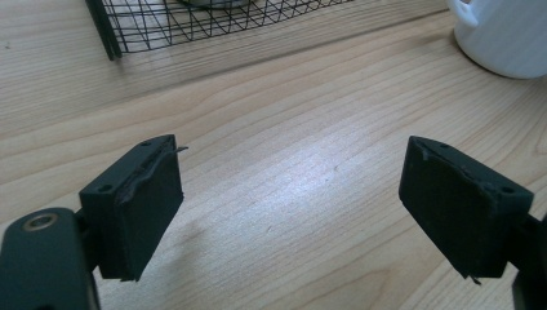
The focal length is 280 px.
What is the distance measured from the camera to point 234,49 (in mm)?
192

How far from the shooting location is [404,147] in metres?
0.17

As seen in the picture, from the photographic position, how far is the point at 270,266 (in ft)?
0.40

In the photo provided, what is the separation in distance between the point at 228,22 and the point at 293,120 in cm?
9.7

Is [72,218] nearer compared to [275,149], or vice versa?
[72,218]

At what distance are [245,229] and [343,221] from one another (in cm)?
4.8

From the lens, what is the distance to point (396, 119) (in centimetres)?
17.9

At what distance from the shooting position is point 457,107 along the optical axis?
7.62 inches

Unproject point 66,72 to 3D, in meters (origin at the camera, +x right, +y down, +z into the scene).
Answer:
(-0.121, -0.048, 0.161)

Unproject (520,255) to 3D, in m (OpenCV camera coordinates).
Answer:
(0.057, 0.023, 0.065)

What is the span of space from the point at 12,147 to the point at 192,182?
0.289 ft

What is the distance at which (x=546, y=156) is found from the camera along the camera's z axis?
180 millimetres

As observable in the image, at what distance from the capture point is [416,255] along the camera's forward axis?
134 millimetres

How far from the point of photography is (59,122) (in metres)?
0.14

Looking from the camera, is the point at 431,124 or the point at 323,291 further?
the point at 431,124

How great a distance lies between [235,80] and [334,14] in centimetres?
11.7

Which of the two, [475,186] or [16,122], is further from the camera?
[16,122]
